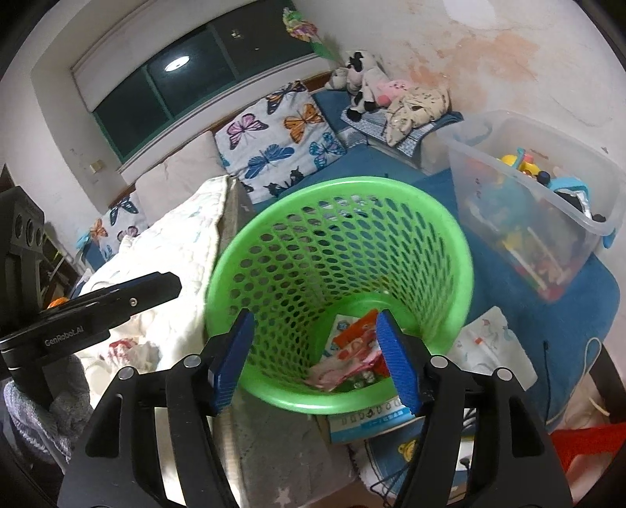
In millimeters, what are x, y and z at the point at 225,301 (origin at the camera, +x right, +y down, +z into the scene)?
(-99, 54, 252)

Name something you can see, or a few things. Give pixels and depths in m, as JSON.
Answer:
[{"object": "booklet", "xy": [372, 422], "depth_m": 0.302}, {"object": "pink wrapper", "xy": [344, 358], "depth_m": 0.286}]

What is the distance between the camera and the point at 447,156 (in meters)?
0.729

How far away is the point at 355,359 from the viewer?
10.78 inches

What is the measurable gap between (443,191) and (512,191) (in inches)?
15.13

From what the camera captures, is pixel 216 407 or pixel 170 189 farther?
pixel 170 189

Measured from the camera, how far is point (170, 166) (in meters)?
1.085

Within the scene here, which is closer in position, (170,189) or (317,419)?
(317,419)

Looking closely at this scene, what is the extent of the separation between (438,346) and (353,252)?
250 millimetres

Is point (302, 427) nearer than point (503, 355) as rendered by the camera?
Yes

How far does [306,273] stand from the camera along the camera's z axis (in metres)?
0.389

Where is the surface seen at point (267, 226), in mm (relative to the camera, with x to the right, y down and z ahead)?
(-63, -34, 320)

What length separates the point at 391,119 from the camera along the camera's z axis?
79.2 centimetres

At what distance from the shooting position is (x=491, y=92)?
46.7 cm

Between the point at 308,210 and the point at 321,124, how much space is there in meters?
0.998

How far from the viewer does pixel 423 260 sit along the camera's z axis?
281 mm

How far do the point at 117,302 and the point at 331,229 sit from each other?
29.5cm

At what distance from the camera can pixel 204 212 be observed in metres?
0.467
